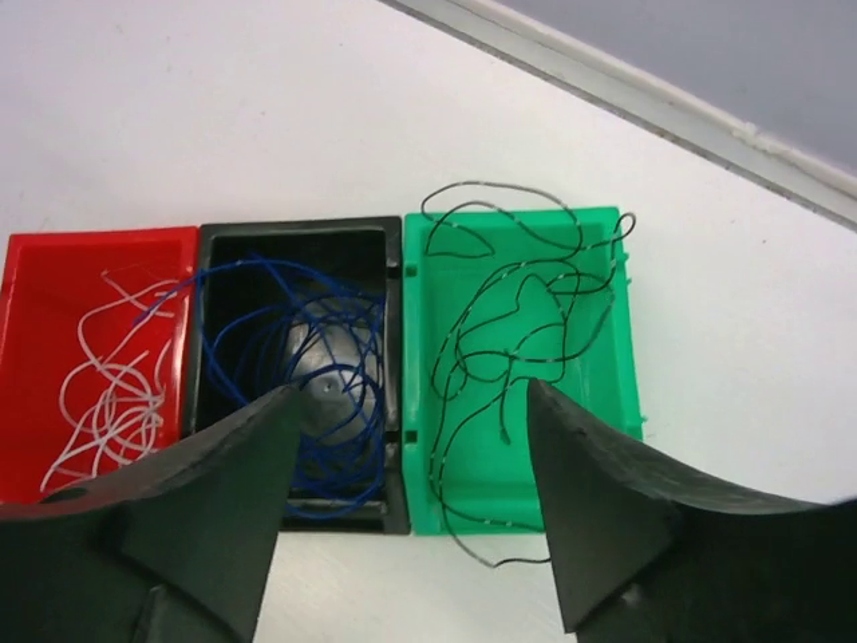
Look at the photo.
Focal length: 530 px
* **TCP lateral offset to the square black plastic bin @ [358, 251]:** 38 mm left
* **end effector to the square black plastic bin axial:** 158 mm
